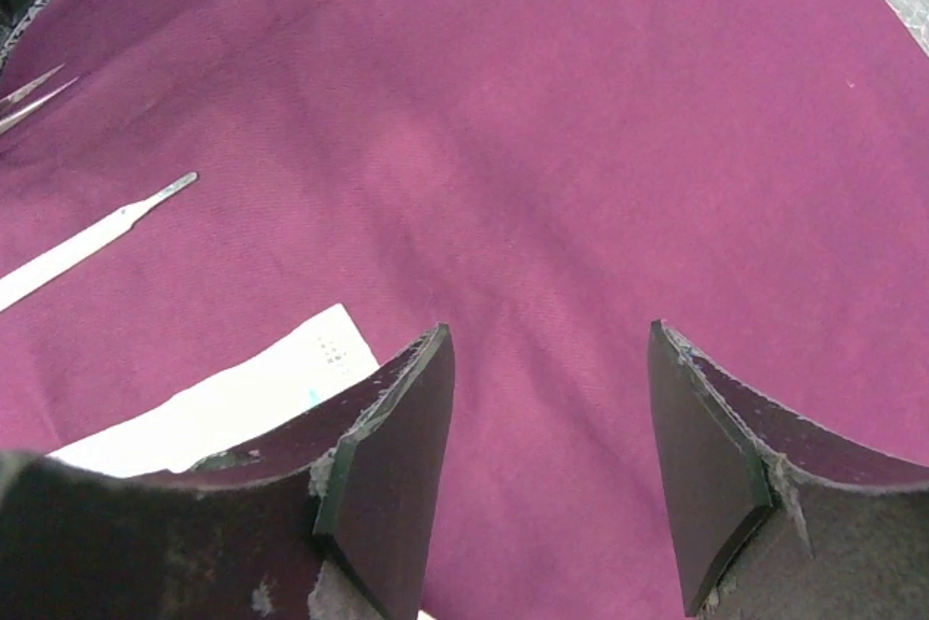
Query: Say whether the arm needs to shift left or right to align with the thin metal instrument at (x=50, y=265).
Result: left
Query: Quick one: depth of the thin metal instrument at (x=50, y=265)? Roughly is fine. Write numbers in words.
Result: two hundred fifty-seven millimetres
